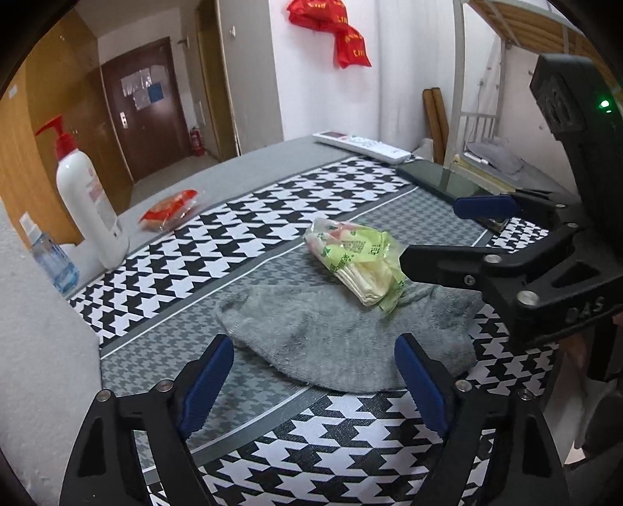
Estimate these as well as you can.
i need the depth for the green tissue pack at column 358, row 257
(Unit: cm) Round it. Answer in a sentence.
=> The green tissue pack at column 358, row 257 sits 15 cm from the camera.
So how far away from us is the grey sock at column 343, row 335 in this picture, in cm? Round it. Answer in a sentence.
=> From where the picture was taken, the grey sock at column 343, row 335 is about 14 cm away.
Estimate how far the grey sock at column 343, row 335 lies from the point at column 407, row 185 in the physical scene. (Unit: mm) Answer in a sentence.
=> The point at column 407, row 185 and the grey sock at column 343, row 335 are 226 mm apart.
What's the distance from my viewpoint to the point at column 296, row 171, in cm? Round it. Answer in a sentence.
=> The point at column 296, row 171 has a depth from the camera of 32 cm.
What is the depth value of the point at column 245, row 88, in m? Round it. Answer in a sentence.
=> Relative to the camera, the point at column 245, row 88 sits at a depth of 1.18 m.
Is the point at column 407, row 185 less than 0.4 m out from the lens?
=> yep
